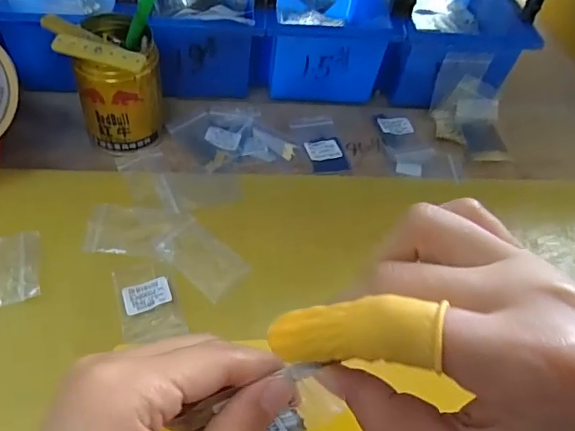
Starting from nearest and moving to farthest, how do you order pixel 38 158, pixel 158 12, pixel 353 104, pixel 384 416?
pixel 384 416
pixel 38 158
pixel 158 12
pixel 353 104

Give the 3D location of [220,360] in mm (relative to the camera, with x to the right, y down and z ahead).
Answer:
(-24, 51, 172)

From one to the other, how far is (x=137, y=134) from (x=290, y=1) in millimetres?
256

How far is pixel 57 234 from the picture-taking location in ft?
1.073

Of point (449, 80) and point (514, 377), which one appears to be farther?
point (449, 80)

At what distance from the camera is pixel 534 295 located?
0.150 m

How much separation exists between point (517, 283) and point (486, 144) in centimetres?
33.3

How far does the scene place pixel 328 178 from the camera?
40.8cm

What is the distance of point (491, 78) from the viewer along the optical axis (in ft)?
1.528

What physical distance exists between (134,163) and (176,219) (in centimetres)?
6.7

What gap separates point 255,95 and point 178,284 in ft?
0.706

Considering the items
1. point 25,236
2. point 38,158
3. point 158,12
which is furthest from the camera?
point 158,12

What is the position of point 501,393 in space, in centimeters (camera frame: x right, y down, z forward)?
(5.5, 4.7, 13.6)

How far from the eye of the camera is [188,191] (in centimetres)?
36.4

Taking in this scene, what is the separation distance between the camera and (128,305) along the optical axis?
0.305m

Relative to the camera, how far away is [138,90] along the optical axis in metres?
0.349

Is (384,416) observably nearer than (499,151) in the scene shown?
Yes

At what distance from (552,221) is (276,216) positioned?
0.214 m

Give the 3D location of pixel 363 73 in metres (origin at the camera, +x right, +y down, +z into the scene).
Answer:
(0.065, -0.125, 0.441)

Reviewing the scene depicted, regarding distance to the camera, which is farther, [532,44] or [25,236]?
[532,44]

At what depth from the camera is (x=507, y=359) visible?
0.440 ft

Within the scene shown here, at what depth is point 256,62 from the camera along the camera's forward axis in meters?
0.443

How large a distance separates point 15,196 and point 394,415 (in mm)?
310
